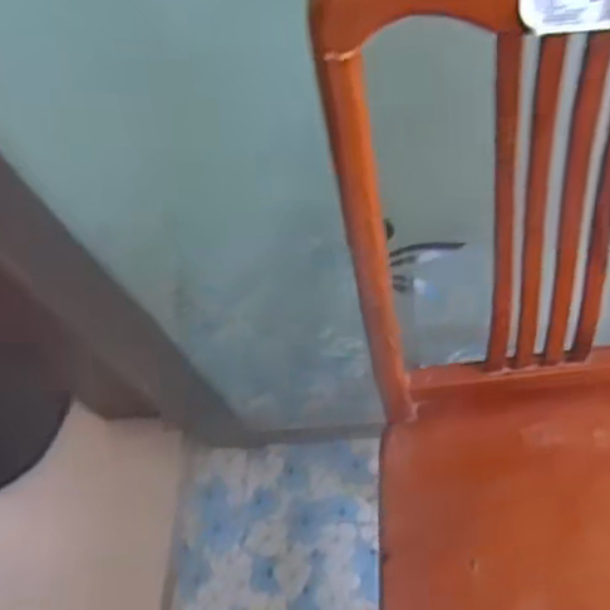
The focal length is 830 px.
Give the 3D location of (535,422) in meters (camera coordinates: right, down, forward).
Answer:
(0.257, 0.130, 0.903)

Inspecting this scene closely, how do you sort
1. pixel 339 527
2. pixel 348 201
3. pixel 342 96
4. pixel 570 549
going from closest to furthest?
pixel 342 96 → pixel 348 201 → pixel 570 549 → pixel 339 527

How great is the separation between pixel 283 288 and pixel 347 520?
38.8cm

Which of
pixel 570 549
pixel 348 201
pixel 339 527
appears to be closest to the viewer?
pixel 348 201

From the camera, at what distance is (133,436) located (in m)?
1.486

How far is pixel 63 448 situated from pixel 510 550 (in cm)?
91.6

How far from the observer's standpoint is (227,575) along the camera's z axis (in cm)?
134.2

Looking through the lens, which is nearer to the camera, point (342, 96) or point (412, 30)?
point (342, 96)

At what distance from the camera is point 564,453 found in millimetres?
890

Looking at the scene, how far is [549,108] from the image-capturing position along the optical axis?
0.596 metres

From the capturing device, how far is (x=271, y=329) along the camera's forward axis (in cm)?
138.8

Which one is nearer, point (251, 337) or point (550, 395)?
point (550, 395)

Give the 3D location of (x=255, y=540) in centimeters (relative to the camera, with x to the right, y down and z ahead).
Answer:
(-8.2, 38.6, 135.8)

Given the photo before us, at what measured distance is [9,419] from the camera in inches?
58.04

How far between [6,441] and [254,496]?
1.443ft

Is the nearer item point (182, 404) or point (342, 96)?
point (342, 96)

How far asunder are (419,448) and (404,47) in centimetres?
41.3

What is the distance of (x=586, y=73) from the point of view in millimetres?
568

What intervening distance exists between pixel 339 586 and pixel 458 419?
510mm

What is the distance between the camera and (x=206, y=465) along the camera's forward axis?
1.392m

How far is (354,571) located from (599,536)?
21.17 inches

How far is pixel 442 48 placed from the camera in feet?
2.814

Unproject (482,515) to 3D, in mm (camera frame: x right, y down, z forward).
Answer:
(193, 230, 879)
